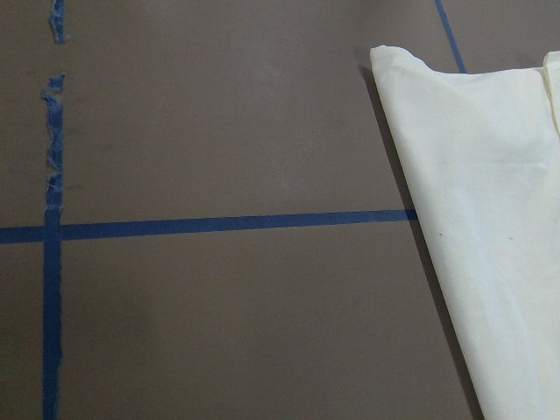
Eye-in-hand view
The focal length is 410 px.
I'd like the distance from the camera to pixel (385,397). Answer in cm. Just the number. 28.8
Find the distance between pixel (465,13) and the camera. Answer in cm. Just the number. 48.8
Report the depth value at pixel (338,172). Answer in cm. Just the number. 34.1
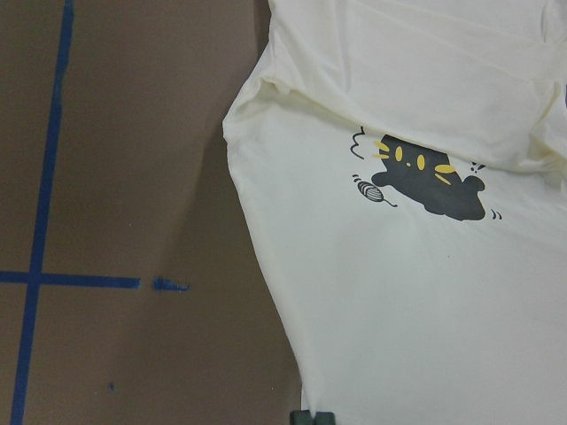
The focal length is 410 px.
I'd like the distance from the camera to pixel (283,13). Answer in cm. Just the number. 45.7
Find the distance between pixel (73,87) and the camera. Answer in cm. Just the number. 39.7
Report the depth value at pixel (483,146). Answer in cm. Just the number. 48.7
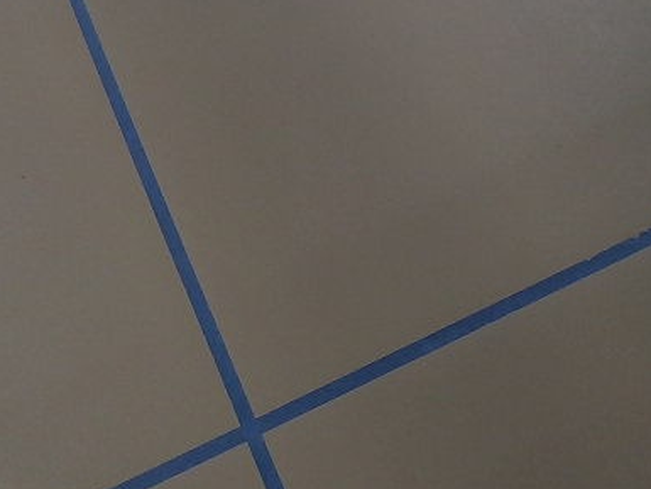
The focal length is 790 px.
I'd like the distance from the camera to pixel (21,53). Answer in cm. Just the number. 59.4
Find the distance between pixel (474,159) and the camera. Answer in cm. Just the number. 52.4
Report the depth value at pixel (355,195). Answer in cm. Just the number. 52.5
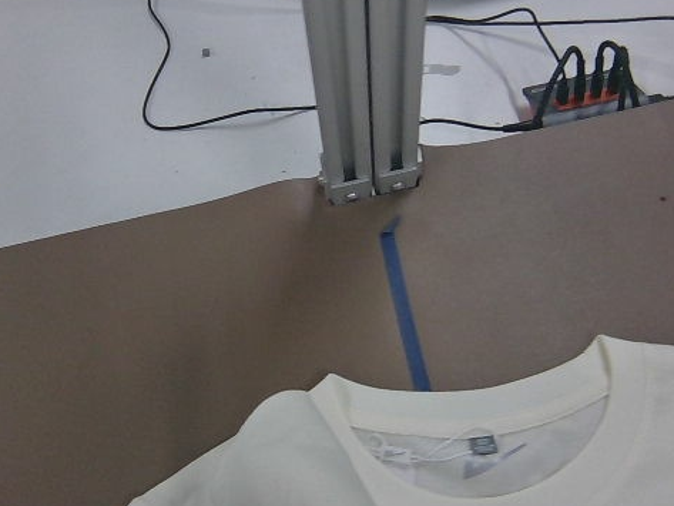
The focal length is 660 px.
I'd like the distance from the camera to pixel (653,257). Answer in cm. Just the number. 43.2
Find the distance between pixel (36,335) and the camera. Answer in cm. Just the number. 44.6
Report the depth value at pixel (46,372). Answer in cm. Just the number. 43.2
